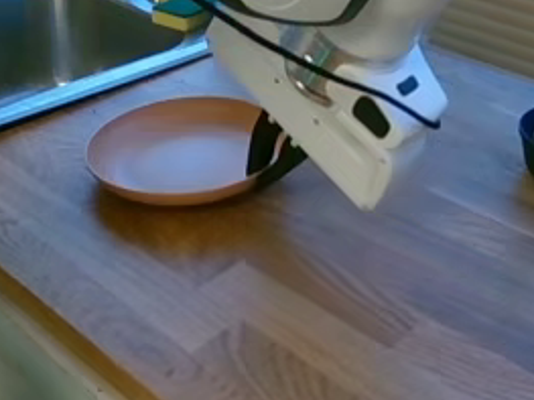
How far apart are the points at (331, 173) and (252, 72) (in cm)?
10.1
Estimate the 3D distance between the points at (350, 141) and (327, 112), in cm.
2.7
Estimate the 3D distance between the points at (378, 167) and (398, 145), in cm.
4.1
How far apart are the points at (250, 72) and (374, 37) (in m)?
0.141
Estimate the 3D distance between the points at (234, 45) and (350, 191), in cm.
14.6
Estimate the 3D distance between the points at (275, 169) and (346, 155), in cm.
9.2
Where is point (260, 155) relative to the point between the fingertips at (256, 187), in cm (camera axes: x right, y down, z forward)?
0.3, -2.8, -4.1
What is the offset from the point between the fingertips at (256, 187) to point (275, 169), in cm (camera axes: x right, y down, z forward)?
1.5, -1.6, -4.6
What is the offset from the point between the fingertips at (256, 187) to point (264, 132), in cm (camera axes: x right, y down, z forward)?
0.6, -4.6, -5.8
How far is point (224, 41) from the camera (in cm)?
63.6
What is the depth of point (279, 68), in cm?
60.9
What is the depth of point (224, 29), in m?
0.629
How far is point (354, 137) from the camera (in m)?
0.586
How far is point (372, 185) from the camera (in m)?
0.590
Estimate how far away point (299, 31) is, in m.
0.544
